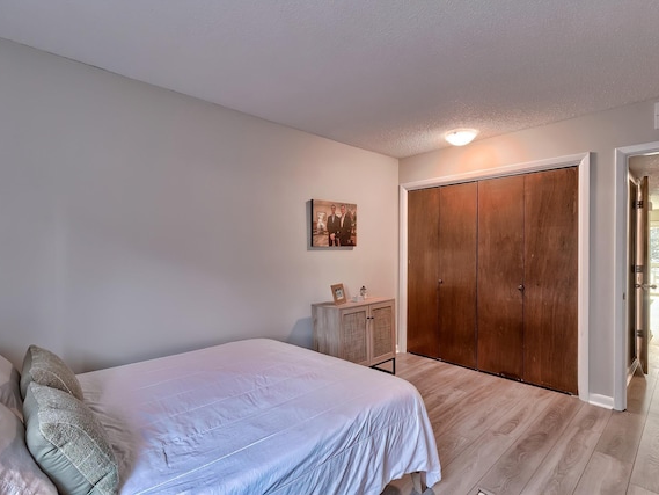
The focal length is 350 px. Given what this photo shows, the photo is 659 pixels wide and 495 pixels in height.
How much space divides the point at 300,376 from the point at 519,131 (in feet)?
10.00

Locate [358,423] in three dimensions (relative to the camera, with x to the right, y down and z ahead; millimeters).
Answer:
(130, 781, 1541)

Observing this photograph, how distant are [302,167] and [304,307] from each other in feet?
4.50

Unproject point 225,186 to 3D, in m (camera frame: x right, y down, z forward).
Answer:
(-0.85, -0.50, 2.85)

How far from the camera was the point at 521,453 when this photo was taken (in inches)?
86.5

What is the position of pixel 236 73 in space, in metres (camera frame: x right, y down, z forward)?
(-0.61, -1.14, 2.30)

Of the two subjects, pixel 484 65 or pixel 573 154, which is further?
pixel 573 154

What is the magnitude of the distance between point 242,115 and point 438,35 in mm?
1720

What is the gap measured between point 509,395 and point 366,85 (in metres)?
2.87

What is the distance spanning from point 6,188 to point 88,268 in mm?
599

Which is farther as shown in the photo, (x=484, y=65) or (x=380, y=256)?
(x=380, y=256)

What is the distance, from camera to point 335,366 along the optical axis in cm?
214

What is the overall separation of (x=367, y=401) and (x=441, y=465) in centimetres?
89

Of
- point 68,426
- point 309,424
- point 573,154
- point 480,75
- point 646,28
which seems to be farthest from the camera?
point 573,154

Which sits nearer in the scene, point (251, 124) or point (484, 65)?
point (484, 65)

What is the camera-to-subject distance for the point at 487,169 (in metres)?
3.54

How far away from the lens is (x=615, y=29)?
177 cm

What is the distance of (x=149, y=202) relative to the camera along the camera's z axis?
2473mm

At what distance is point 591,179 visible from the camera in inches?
115

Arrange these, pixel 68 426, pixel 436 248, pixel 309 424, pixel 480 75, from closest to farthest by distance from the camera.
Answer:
pixel 68 426, pixel 309 424, pixel 480 75, pixel 436 248

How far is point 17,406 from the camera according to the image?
1.43m

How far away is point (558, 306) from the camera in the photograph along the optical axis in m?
3.14

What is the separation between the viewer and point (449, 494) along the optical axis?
185cm
